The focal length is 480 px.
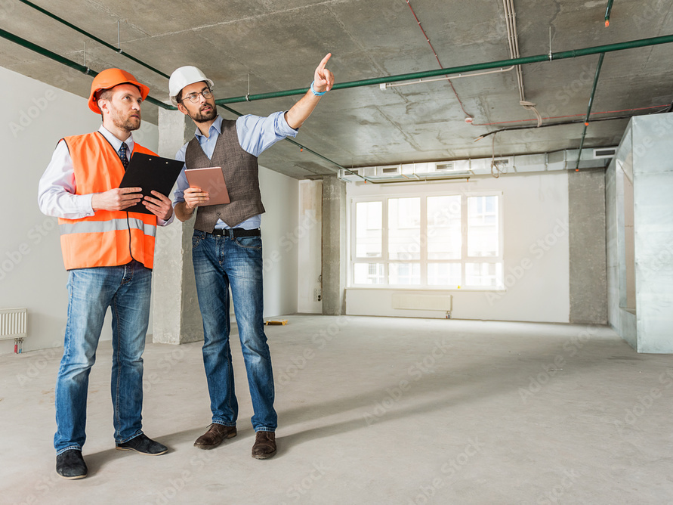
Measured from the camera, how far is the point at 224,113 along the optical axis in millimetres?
6284

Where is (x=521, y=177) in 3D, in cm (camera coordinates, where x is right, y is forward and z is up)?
(350, 909, 142)

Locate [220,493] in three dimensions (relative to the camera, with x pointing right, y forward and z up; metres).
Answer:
(-0.40, 1.68, -0.83)

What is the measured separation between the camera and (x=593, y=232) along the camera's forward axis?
856cm

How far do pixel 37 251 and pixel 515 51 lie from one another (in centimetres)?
521

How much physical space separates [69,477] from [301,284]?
8.86 m

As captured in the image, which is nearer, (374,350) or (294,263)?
(374,350)

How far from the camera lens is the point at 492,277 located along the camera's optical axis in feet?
30.5

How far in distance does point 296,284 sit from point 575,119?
635 centimetres

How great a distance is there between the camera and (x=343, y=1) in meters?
3.72

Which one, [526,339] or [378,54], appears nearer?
[378,54]

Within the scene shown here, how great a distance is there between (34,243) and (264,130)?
169 inches

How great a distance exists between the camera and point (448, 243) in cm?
969

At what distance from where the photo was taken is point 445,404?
9.58ft

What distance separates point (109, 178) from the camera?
1.90 m

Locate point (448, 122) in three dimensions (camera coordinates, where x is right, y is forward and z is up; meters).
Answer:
(1.58, 6.80, 1.83)

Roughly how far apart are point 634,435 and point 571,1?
3113 mm

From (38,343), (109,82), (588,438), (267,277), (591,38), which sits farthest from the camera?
(267,277)

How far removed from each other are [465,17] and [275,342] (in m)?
3.99

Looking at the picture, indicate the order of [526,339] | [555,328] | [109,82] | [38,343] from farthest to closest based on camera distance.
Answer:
[555,328]
[526,339]
[38,343]
[109,82]

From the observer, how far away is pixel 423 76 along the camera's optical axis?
4.42m

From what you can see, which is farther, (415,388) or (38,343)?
(38,343)

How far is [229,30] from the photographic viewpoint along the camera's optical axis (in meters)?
4.23
